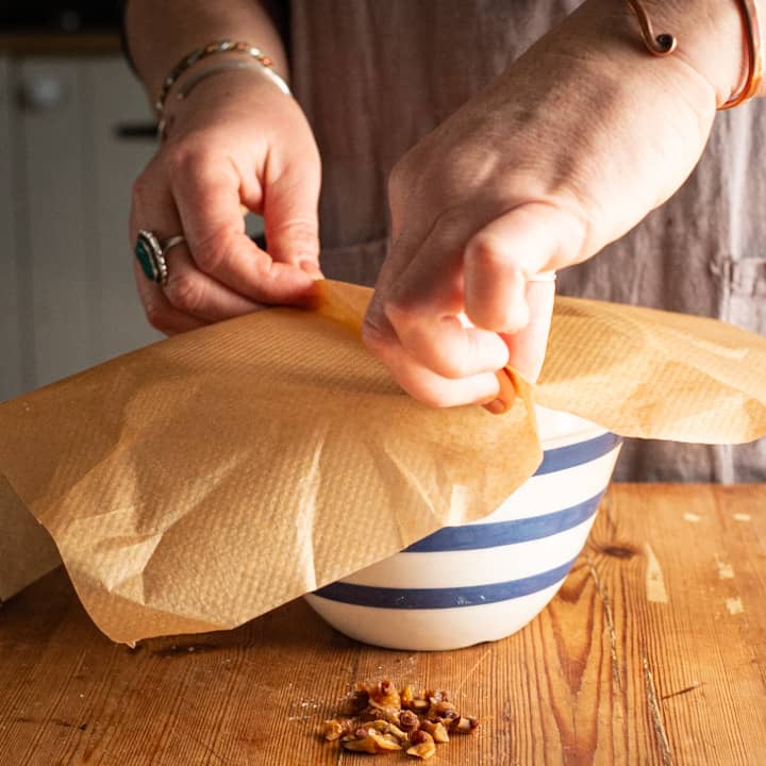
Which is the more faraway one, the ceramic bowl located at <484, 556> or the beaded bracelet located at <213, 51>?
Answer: beaded bracelet
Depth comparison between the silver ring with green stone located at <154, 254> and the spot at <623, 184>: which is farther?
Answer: silver ring with green stone located at <154, 254>
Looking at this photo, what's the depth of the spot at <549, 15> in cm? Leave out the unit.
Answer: 88.9
